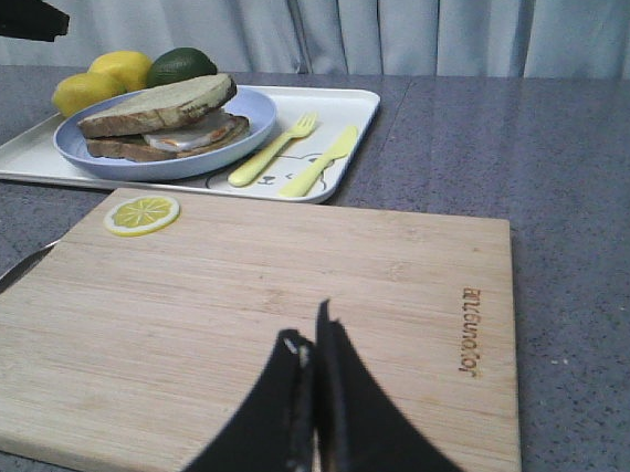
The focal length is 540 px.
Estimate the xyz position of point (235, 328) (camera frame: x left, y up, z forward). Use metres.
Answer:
(0.047, -0.055, 0.324)

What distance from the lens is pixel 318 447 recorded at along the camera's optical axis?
10.1cm

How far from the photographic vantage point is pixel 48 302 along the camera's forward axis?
1.161 feet

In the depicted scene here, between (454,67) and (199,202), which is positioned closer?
(199,202)

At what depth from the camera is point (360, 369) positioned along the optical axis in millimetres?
94

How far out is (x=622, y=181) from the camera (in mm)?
472

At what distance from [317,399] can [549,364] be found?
0.254 m

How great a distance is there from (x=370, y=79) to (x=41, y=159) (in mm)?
421

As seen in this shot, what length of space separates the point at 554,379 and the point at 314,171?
0.276 meters

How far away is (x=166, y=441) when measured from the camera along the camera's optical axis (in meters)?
0.264

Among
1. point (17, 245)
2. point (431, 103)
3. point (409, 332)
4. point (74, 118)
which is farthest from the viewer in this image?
point (431, 103)

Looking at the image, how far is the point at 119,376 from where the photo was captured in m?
0.299

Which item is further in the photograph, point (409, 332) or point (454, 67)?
point (454, 67)

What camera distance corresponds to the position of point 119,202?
0.454 metres

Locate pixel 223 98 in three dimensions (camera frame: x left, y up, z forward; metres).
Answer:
(0.086, 0.129, 0.508)

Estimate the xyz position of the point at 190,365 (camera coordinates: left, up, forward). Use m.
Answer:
(0.069, -0.071, 0.302)

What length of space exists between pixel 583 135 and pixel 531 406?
359 millimetres

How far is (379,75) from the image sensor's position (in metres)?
0.745

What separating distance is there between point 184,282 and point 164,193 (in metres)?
0.127

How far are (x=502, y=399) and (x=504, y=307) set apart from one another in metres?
0.068

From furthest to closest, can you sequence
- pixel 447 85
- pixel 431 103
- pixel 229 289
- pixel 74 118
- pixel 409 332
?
1. pixel 447 85
2. pixel 431 103
3. pixel 74 118
4. pixel 229 289
5. pixel 409 332

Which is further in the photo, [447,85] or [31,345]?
[447,85]

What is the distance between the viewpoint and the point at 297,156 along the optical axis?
0.540m
